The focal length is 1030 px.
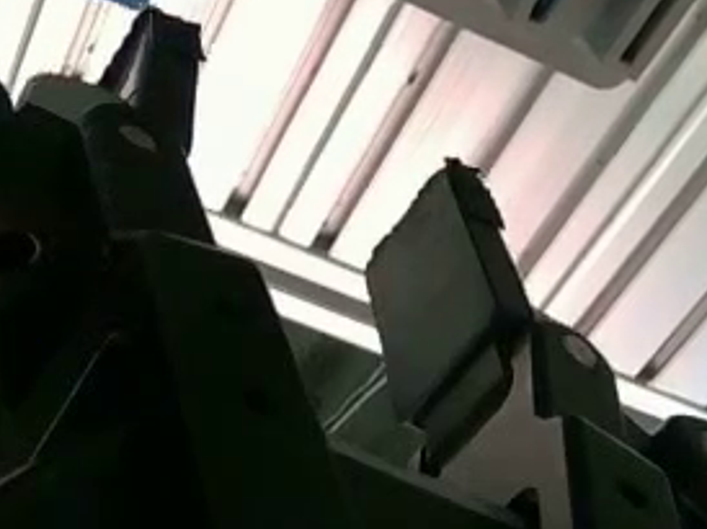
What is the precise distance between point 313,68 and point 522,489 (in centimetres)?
29.7

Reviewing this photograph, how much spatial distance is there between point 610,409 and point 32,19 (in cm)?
30.6

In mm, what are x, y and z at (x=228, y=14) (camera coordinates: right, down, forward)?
(-46, -91, 367)

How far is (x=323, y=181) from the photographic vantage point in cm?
41.0

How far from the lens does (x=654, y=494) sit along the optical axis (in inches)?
3.94

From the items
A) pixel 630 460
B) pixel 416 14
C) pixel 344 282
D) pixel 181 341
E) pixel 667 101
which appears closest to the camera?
pixel 181 341

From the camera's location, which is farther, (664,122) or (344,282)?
(344,282)

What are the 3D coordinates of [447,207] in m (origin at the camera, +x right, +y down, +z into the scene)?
(0.013, -0.008, 0.147)

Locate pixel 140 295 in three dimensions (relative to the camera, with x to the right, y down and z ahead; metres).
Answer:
(-0.018, 0.003, 0.086)

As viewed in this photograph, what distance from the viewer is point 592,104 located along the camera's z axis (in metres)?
0.40

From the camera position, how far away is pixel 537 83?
39.0 cm

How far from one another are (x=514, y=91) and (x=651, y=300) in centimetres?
11.8

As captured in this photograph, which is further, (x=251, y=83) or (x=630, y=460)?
(x=251, y=83)

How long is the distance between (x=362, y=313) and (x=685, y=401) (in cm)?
15.4

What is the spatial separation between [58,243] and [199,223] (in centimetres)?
1.5

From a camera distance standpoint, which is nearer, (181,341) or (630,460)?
(181,341)

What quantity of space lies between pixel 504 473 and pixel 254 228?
1.053ft

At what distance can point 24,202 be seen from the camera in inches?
3.88

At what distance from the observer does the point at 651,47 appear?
0.35m

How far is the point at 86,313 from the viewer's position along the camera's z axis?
96 millimetres

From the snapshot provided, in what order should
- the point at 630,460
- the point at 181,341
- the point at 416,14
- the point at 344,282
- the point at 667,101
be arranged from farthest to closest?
1. the point at 344,282
2. the point at 667,101
3. the point at 416,14
4. the point at 630,460
5. the point at 181,341

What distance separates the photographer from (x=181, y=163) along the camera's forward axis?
0.11 meters

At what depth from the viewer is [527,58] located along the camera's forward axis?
0.38 meters
